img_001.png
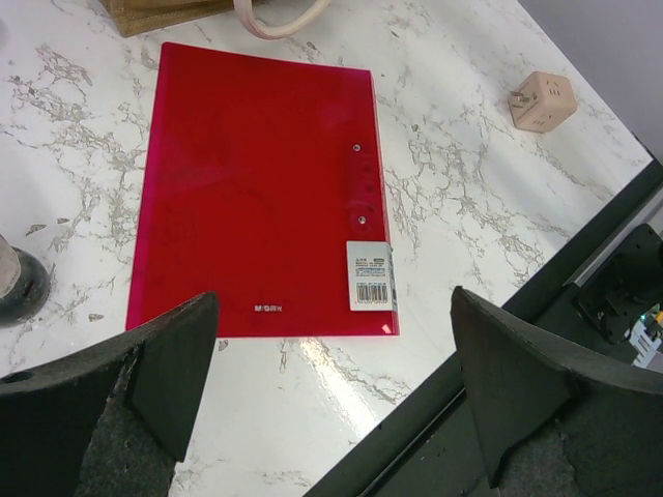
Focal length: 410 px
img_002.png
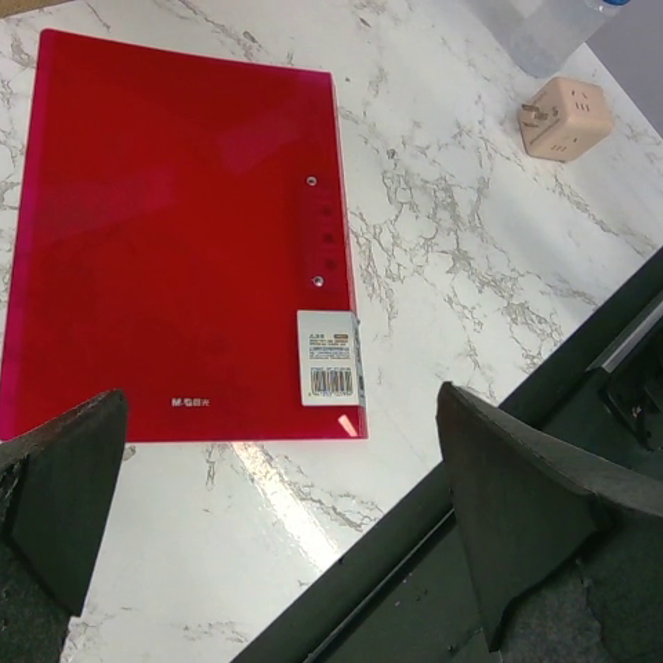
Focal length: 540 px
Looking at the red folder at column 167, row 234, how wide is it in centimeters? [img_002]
23.8cm
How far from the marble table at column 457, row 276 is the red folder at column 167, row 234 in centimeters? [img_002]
24.7cm
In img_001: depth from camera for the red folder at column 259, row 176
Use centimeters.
41.0cm
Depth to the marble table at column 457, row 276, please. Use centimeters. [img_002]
46.7cm
